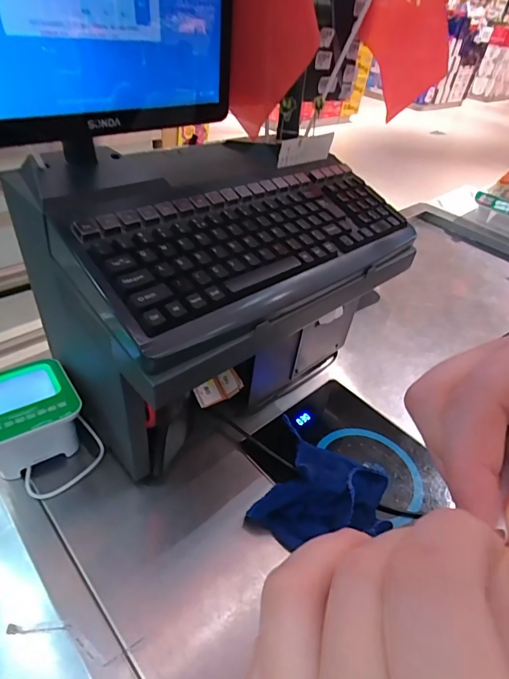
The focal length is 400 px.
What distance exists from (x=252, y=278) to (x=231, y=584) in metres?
0.304

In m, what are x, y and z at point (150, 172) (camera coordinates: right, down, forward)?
(-0.104, -0.166, 0.402)

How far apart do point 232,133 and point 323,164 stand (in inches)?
4.76

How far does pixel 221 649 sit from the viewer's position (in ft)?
1.193

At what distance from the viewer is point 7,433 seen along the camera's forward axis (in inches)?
15.24

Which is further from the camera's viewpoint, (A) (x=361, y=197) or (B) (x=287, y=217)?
(A) (x=361, y=197)

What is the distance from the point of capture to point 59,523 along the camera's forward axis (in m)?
0.424

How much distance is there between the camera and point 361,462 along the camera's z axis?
521 millimetres

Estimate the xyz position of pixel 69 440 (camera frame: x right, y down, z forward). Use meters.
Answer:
(-0.222, 0.122, 0.484)

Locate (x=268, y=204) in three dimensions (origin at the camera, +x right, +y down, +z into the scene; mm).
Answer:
(15, -143, 427)

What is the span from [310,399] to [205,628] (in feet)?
1.044

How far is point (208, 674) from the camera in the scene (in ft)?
1.143

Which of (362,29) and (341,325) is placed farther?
(341,325)

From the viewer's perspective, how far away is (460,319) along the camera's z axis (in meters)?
0.807

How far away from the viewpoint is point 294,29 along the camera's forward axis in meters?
0.382

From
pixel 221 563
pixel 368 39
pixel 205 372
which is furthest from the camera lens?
pixel 368 39

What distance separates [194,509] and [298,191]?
386 millimetres

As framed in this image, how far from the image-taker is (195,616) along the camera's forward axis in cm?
37.9

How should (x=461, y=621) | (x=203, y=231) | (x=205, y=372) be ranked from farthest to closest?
(x=203, y=231) → (x=205, y=372) → (x=461, y=621)

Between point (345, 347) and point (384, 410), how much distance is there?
0.132 metres

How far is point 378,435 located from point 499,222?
33.16 inches

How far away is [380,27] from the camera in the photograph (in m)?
0.517
